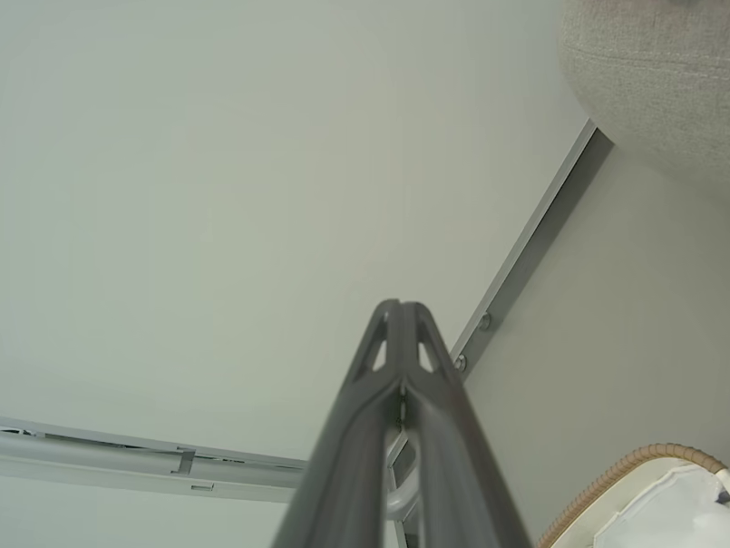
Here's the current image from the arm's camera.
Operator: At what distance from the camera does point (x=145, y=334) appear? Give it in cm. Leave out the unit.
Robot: 72.8
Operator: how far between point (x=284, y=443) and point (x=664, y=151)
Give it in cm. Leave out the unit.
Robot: 83.2
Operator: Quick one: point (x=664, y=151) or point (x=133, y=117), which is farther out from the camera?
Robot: point (x=133, y=117)
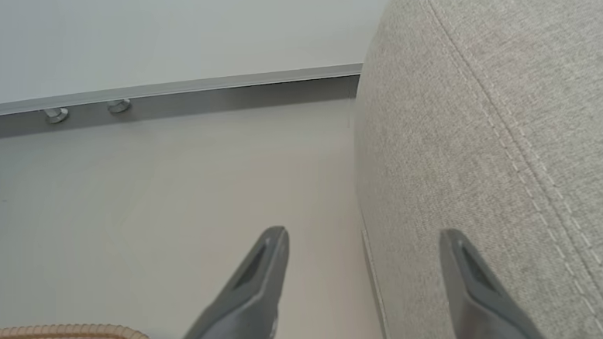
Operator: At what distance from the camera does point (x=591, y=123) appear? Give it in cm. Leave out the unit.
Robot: 13.2
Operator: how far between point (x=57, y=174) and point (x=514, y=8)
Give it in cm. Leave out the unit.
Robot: 67.6
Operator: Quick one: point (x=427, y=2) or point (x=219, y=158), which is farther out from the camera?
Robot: point (x=219, y=158)
